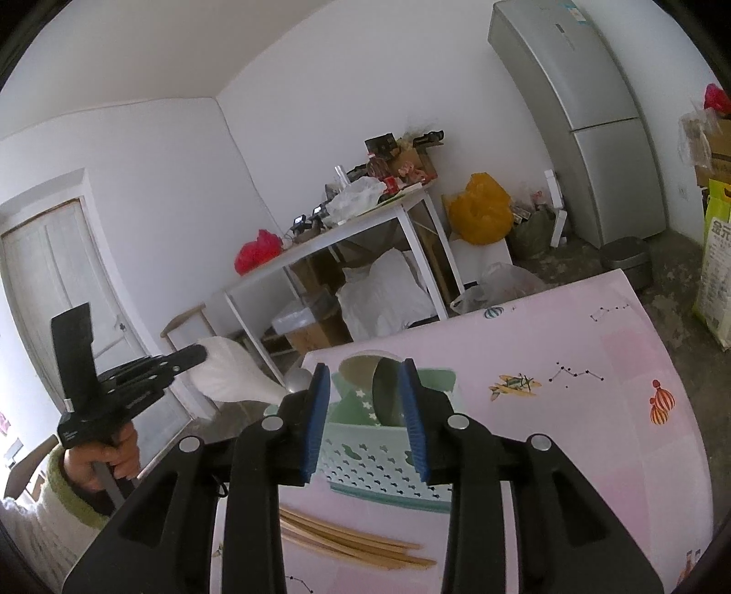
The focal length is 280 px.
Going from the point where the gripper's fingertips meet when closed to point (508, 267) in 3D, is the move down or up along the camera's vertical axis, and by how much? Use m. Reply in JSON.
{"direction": "up", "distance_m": 0.199}

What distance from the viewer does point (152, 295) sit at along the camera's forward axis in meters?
1.508

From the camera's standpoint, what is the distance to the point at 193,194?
6.299ft

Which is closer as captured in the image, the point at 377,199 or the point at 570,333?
the point at 570,333

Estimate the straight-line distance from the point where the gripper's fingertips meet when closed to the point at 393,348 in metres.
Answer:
0.420

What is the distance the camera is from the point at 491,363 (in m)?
0.370

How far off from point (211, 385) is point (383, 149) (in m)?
1.805

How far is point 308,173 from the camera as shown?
89.16 inches

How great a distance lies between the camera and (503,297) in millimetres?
1184

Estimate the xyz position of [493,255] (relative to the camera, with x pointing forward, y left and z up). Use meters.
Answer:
(1.558, -0.798, 0.284)

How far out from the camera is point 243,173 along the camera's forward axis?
2.442 metres

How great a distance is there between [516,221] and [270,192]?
218.7 centimetres

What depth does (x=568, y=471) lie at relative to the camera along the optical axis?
5.1cm

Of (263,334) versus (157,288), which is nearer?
(157,288)

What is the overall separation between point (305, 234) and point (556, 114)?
1622mm

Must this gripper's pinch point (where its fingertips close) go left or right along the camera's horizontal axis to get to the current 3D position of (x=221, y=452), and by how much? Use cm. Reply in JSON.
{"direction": "left", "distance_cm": 4.5}

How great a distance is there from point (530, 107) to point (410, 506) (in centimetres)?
220.3

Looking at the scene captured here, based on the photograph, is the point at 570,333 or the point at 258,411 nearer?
the point at 570,333

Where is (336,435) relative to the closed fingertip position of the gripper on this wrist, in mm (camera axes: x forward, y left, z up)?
(70, 21, -67)

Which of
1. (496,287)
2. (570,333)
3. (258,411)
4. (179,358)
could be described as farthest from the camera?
(258,411)

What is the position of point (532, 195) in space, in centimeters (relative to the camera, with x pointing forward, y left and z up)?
(160.1, -120.0, 74.7)

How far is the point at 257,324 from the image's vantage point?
2182 millimetres

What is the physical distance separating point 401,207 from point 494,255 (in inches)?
36.98

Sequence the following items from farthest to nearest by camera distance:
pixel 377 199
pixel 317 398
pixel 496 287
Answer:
pixel 496 287 > pixel 377 199 > pixel 317 398

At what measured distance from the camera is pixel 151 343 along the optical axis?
1485 millimetres

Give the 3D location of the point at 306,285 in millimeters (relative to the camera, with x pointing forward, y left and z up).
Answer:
(2076, 413, 121)

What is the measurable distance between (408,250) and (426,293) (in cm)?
26.7
